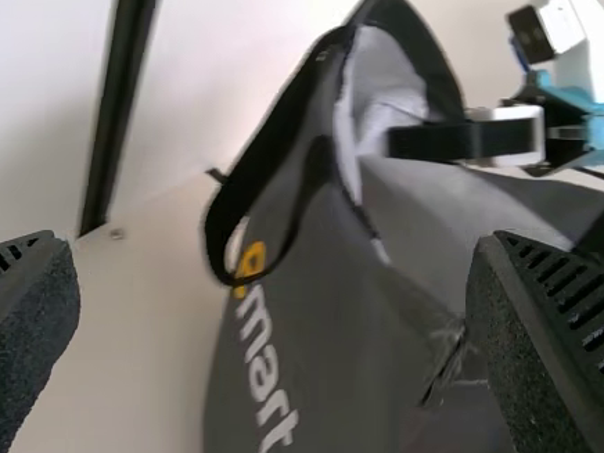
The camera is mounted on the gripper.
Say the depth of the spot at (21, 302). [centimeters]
Depth: 9.1 cm.
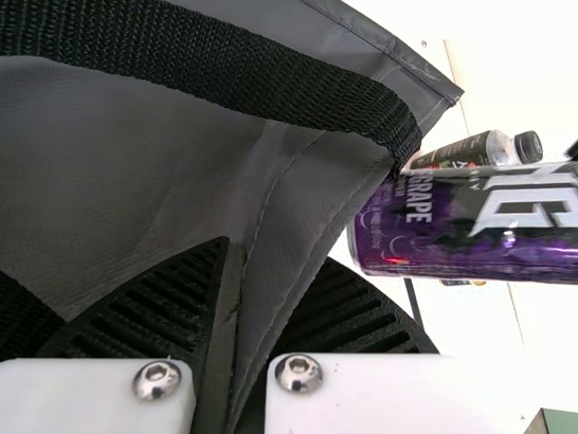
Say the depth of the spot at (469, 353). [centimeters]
Depth: 60.8 cm.
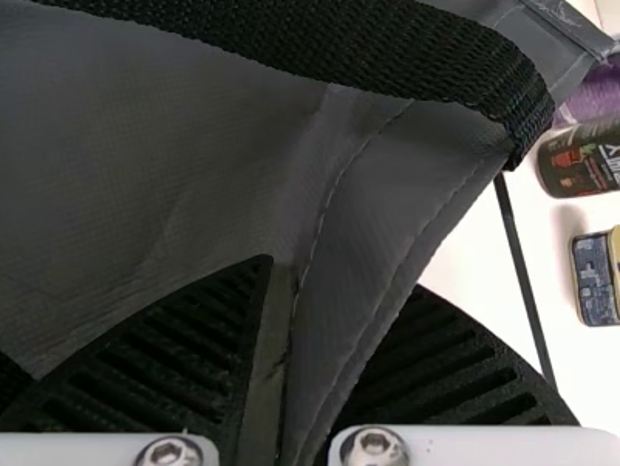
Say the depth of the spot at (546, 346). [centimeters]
Depth: 53.7 cm.
